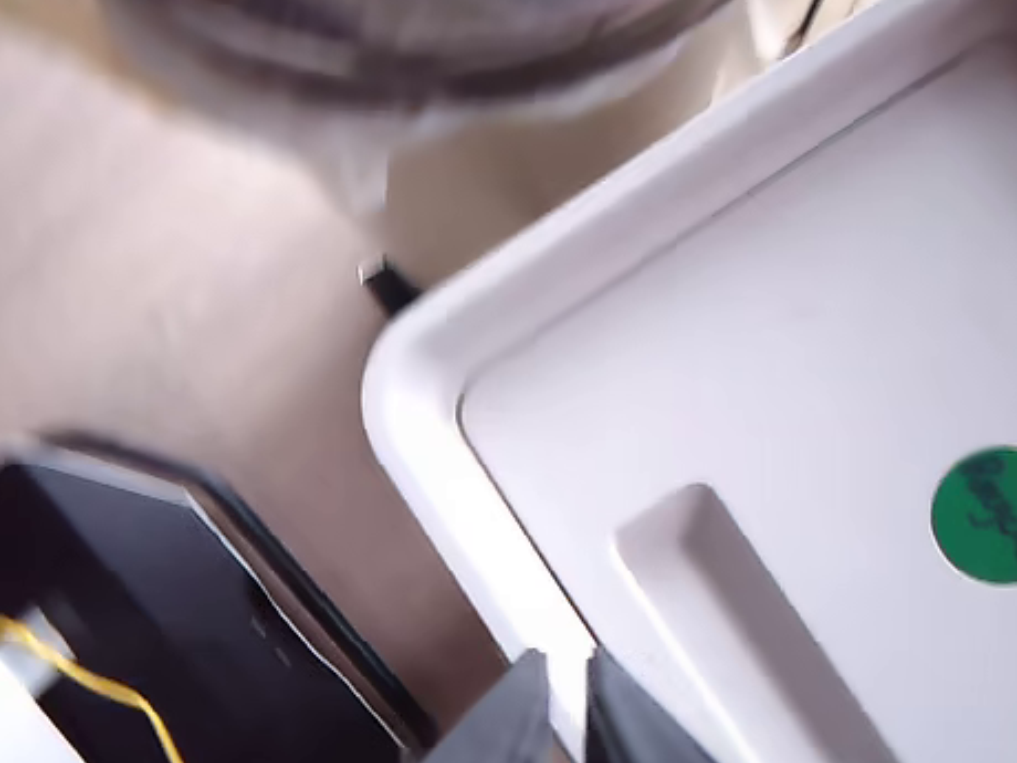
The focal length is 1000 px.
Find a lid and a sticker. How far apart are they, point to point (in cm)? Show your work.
Lid: pixel (801, 354), depth ≈ 25.9 cm
Sticker: pixel (1002, 514), depth ≈ 25.6 cm
Difference across the image ≈ 6.4 cm
Depth difference = 25.9 - 25.6 = 0.3 cm
Distance = sqrt(difference across the image^2 + depth difference^2) = sqrt(6.4^2 + 0.3^2) = 6.4 cm
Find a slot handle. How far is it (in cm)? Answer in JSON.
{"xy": [757, 642], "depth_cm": 26.1}
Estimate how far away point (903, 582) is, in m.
0.257
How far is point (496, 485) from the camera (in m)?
0.259
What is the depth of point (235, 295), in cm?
96.0
